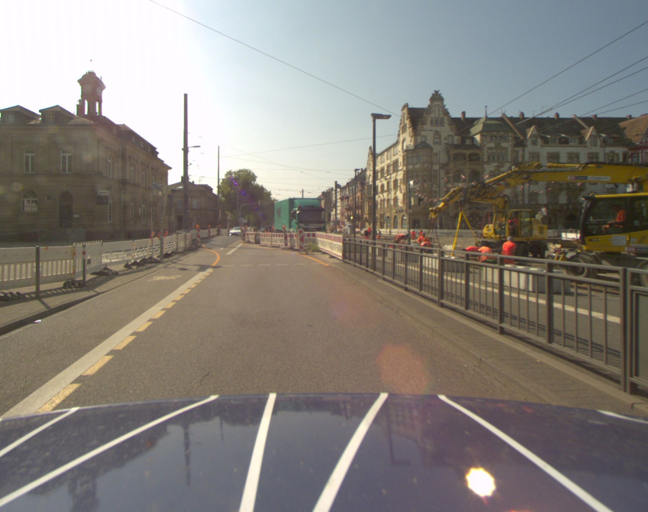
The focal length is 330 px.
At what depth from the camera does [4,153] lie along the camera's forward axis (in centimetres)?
2442

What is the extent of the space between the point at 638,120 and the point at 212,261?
82946mm

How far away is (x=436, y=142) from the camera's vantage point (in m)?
60.7

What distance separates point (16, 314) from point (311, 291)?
6.12m

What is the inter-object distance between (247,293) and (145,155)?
36007mm

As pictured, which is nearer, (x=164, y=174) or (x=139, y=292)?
(x=139, y=292)

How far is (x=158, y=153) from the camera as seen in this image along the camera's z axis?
42092mm

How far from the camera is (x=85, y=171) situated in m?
25.6

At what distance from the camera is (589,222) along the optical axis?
41.2ft

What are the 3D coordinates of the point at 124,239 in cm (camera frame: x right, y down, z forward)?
(-1990, -159, 2977)

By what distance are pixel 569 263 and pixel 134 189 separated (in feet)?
118

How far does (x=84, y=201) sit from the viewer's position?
25.8 metres

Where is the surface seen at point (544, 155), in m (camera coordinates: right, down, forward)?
(37.98, -18.00, 63.86)

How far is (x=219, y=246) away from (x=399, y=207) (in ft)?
162

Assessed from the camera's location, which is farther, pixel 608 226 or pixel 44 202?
pixel 44 202

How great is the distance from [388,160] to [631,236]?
211 ft

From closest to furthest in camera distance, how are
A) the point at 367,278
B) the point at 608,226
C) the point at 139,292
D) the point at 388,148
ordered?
the point at 139,292 < the point at 367,278 < the point at 608,226 < the point at 388,148

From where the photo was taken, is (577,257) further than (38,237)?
No

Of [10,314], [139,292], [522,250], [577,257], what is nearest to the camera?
[10,314]

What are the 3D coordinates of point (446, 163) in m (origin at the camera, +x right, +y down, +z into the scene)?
(20.79, -16.42, 60.80)

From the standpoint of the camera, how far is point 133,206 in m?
33.7

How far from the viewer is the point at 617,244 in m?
12.0

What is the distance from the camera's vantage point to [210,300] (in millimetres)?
7310
